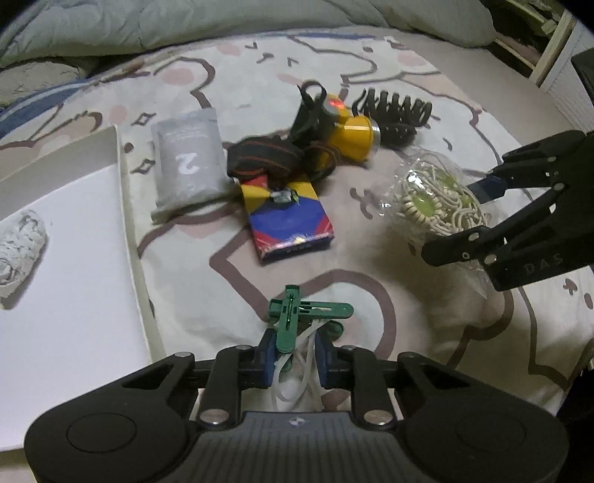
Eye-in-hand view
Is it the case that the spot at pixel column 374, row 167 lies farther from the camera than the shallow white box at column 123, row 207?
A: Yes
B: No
A
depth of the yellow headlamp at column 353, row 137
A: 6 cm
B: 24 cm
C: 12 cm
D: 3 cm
B
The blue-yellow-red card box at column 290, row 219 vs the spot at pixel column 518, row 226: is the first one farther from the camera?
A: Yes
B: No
A
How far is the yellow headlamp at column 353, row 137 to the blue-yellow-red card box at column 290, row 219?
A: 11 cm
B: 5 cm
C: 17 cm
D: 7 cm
A
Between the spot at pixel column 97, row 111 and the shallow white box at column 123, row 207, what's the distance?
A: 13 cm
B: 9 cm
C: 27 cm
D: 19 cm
C
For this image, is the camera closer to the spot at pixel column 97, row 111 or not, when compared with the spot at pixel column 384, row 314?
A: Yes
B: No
B
